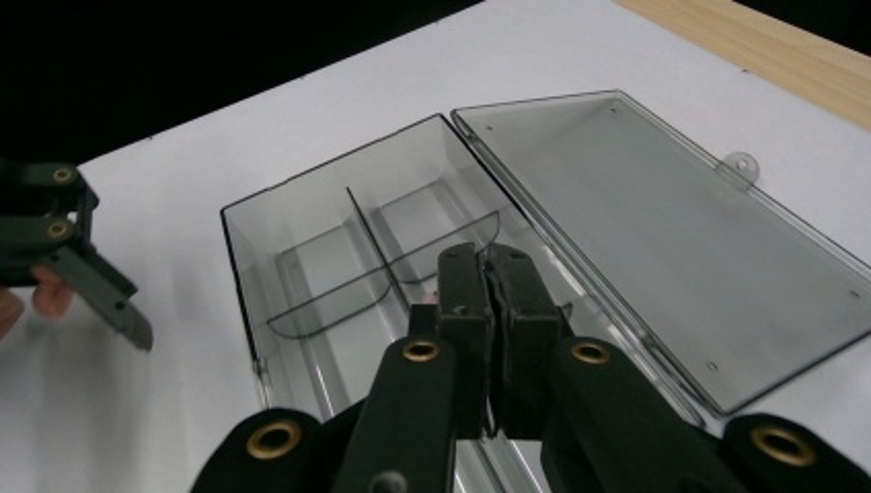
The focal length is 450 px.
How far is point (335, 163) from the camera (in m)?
0.227
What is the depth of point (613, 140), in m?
0.266
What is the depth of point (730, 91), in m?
0.276
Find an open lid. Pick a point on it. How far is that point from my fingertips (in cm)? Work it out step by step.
Where the fingertips would meet: at (470, 272), depth: about 11.2 cm
Open lid: at (658, 237), depth: about 22.1 cm
Ahead = object depth - fingertip depth = 22.1 - 11.2 = 10.9 cm
Right of the fingertips: about 10.2 cm
Down from the fingertips: about -1.1 cm
Straight-line distance = sqrt(ahead^2 + right^2 + down^2) = sqrt(10.9^2 + 10.2^2 + (-1.1)^2) = 15.0 cm
